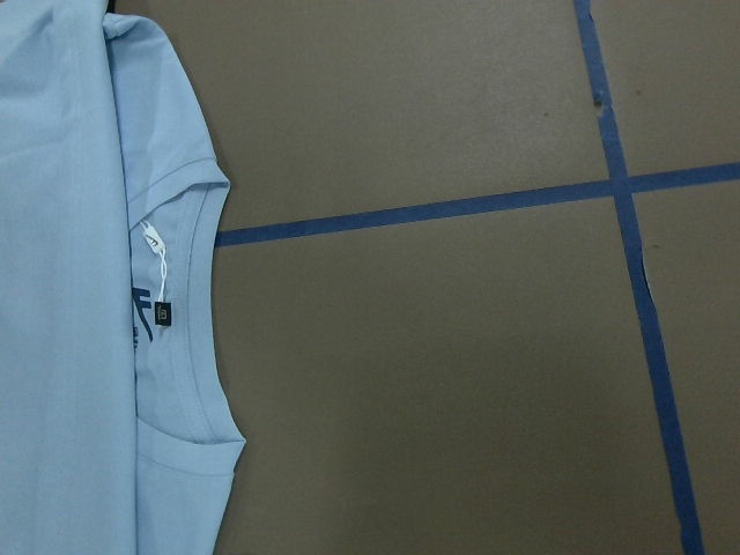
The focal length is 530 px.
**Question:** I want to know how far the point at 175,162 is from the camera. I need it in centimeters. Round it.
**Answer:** Roughly 33 cm.

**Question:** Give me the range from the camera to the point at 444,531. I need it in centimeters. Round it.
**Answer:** Roughly 27 cm.

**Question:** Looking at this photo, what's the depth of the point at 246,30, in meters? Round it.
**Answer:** Roughly 0.35 m.

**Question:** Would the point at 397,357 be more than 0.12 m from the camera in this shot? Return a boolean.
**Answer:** True

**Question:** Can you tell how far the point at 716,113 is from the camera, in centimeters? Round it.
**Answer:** Roughly 31 cm.

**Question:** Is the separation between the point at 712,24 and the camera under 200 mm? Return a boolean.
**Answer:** False

